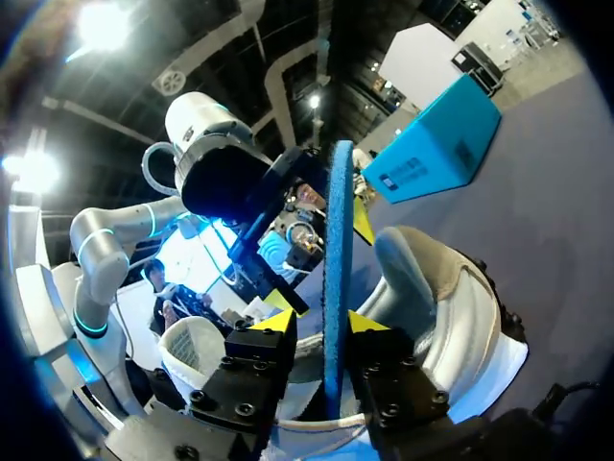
Depth to pixel column 461, row 273, please. I need it in feet. 0.3
Compared with pixel column 397, row 201, is pixel column 359, row 105 closer to the camera? Return a boolean. False
Find the distance between pixel column 397, row 201 and pixel column 359, row 105. I need it in feet. 26.2
